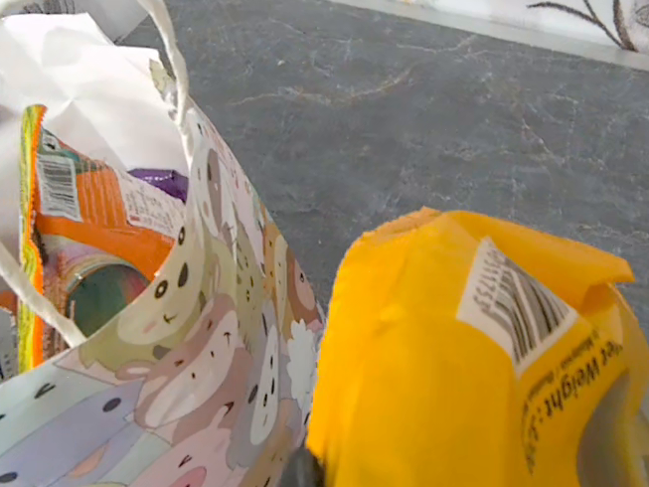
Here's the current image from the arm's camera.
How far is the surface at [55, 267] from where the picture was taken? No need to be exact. Looks like 26 cm.
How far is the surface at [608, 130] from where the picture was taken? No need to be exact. Looks like 50 cm.
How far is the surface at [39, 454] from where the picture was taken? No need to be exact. Looks like 23 cm.
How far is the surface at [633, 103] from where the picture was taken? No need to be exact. Looks like 51 cm.
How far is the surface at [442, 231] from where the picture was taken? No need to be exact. Looks like 12 cm.
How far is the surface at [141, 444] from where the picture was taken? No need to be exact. Looks like 26 cm.
